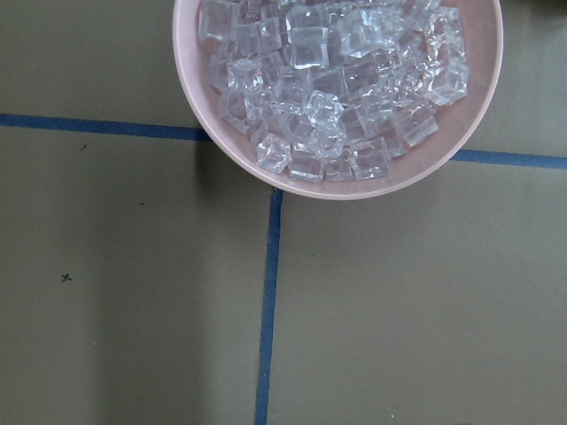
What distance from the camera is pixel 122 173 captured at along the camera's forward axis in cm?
33.6

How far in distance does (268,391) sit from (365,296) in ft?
0.38

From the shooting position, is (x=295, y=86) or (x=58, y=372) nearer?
(x=295, y=86)

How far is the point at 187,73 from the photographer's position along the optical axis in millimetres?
247

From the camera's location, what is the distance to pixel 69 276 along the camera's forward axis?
0.34 meters

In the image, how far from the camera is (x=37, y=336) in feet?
1.10

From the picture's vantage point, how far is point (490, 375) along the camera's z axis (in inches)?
13.94

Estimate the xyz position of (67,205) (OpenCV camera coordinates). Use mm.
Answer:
(-177, -4, 334)

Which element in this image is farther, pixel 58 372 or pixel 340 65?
pixel 58 372

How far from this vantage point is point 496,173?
351 mm

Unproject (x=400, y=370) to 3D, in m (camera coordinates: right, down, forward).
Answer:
(0.099, 0.136, 0.350)

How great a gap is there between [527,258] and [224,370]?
10.90 inches

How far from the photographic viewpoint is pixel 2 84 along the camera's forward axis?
0.33 metres

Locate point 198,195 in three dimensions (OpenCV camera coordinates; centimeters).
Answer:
(-7.2, -1.3, 33.9)

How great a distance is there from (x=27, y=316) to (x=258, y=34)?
0.942ft

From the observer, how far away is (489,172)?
0.35m

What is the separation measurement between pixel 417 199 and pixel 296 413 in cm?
20.8

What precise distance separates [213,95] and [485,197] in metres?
0.24

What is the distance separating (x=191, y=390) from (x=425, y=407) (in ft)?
0.66

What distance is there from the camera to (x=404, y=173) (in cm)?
26.7

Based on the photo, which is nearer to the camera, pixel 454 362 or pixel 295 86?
pixel 295 86
